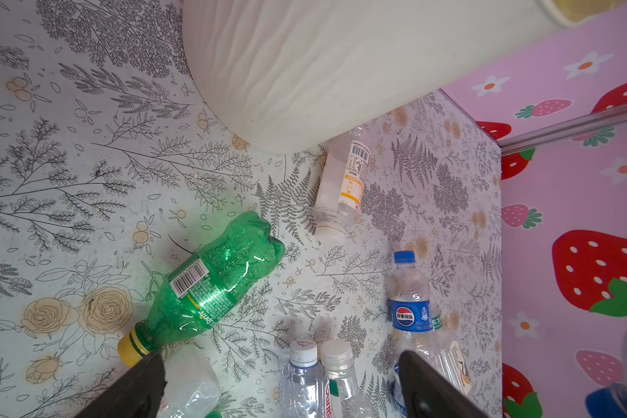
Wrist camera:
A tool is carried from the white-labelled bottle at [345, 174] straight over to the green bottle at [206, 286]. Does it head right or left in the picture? left
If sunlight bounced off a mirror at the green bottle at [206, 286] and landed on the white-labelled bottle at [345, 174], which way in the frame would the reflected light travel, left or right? right
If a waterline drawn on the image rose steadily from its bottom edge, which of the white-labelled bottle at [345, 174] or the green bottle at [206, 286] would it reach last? the white-labelled bottle
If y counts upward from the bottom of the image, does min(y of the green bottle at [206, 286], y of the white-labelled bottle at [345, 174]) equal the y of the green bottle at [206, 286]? yes
